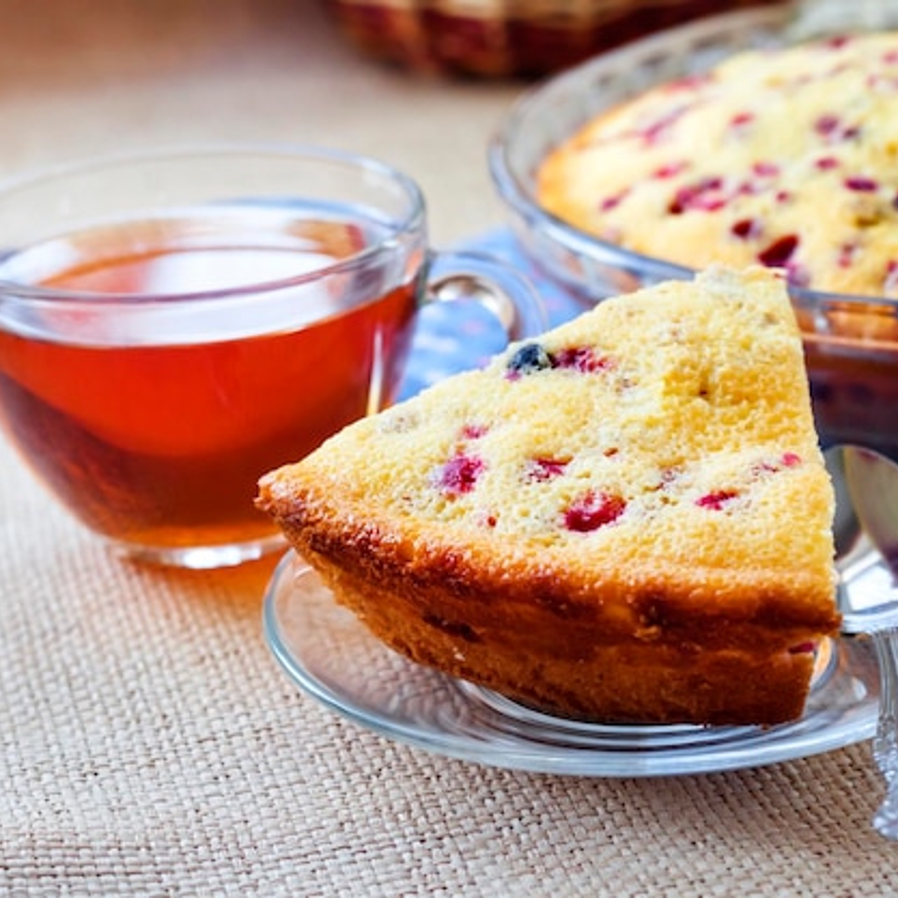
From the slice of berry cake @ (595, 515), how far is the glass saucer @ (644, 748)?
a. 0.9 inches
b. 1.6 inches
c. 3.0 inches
b. 1.6 inches
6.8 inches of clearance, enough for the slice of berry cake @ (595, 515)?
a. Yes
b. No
a. Yes
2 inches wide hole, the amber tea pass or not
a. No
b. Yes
a. No
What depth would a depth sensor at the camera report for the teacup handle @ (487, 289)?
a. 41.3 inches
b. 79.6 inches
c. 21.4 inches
c. 21.4 inches
